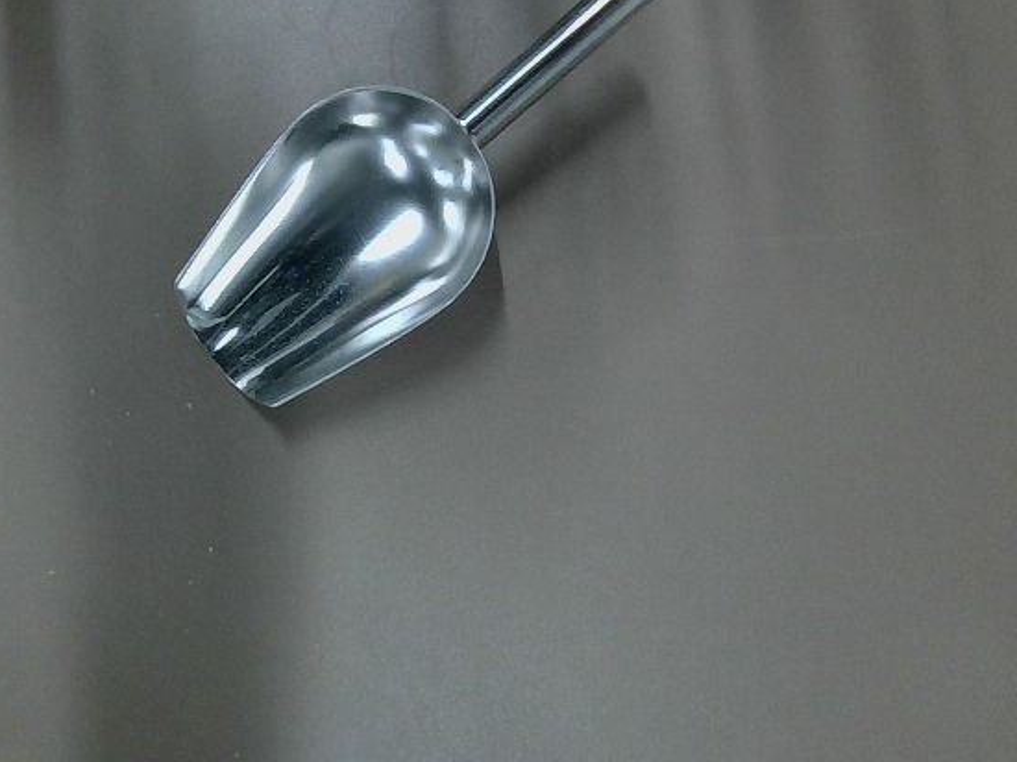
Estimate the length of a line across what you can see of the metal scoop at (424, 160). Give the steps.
Actual size ≈ 7.7 cm
Edge pixels: (354, 89), (491, 227)
Size in pixels = √((491 − 354)² + (227 − 89)²) = 194 px
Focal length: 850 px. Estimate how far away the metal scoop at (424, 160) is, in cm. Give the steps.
Depth = focal length × actual size ÷ size in pixels = 850 × 7.7 ÷ 194 = 33.7 cm
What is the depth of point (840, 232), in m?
0.37
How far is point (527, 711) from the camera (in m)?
0.36
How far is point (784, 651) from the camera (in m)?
0.36
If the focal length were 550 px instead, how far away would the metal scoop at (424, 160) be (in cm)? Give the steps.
Depth = focal length × actual size ÷ size in pixels = 550 × 7.7 ÷ 194 = 21.8 cm
